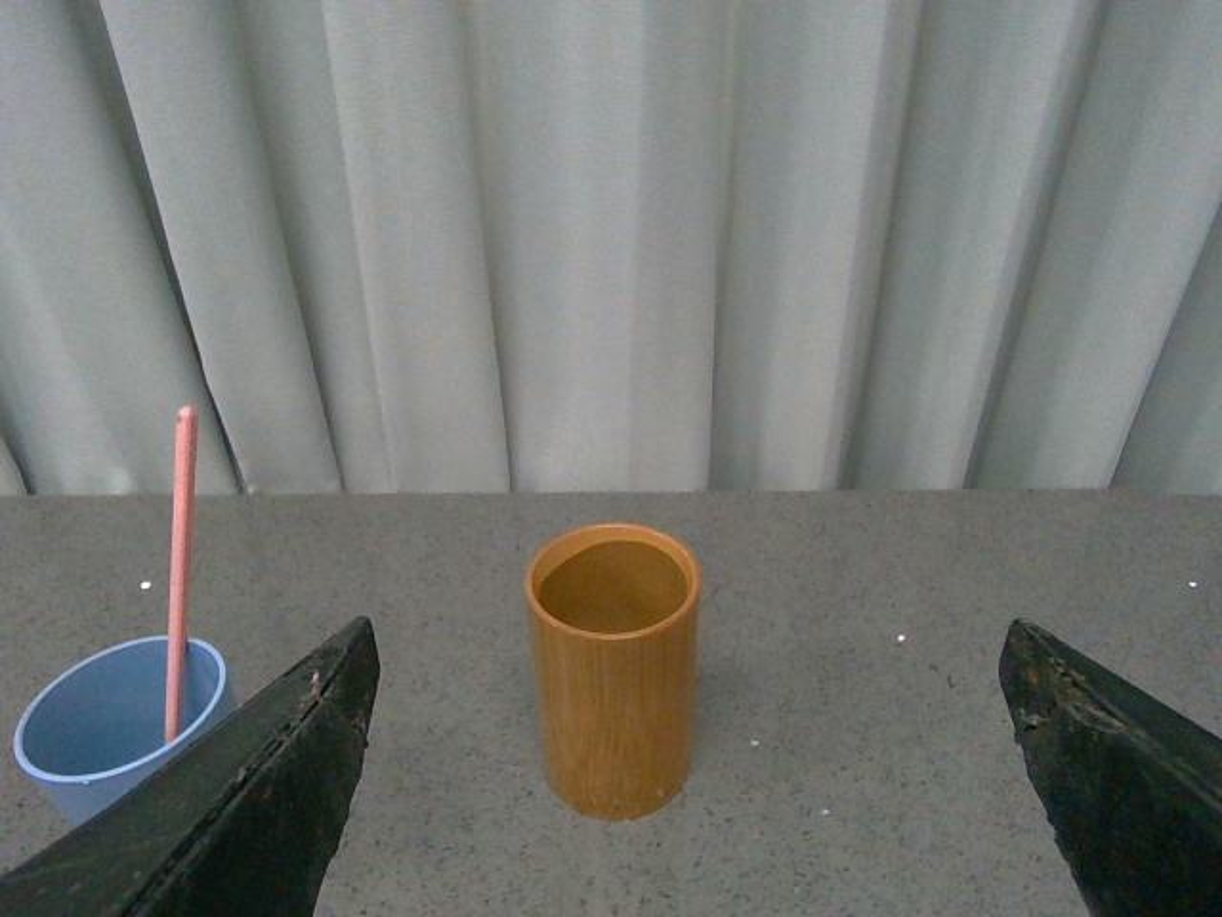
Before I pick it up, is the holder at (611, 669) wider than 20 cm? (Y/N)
N
